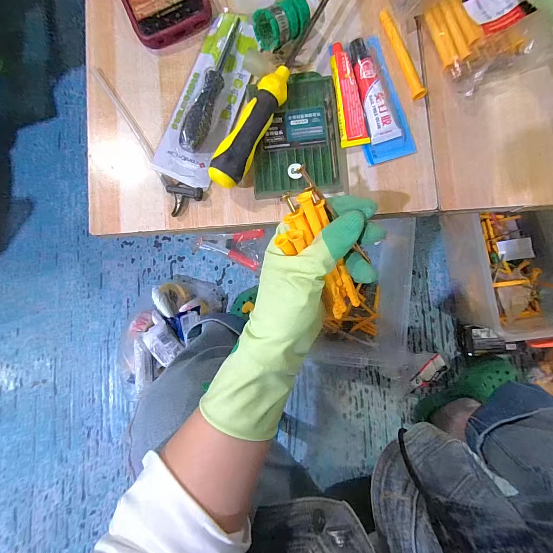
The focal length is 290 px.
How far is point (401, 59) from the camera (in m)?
0.28
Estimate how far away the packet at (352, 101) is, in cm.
28.0
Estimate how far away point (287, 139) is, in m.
0.28
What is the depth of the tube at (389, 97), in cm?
28.3
